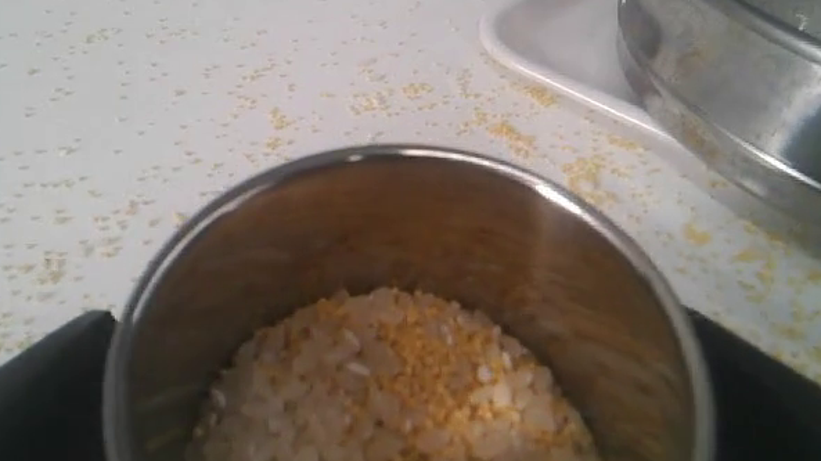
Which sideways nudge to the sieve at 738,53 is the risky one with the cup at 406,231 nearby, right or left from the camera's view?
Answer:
left
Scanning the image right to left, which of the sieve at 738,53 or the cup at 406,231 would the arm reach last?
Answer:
the cup
